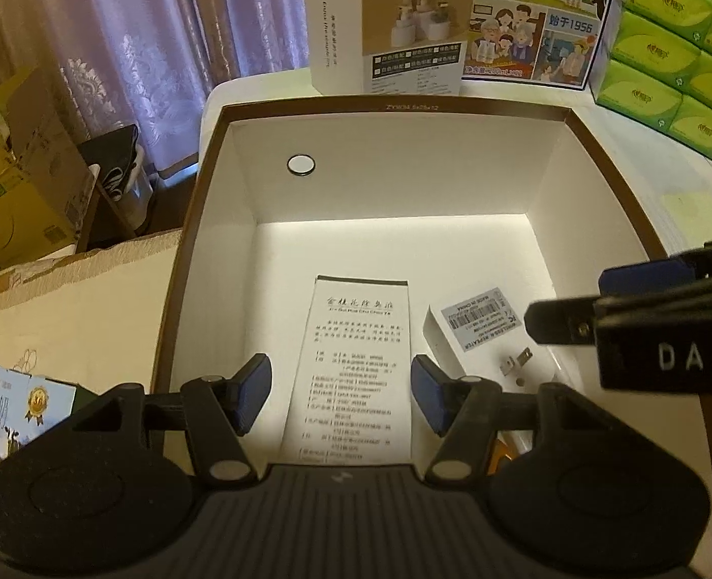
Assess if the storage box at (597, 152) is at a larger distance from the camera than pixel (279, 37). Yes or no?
No
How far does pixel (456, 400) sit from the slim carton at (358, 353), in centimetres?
10.0 centimetres
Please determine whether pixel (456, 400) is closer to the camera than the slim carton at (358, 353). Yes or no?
Yes
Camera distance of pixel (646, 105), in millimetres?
383 millimetres
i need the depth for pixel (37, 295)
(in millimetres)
599 millimetres
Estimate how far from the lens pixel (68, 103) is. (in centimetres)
100.8 centimetres
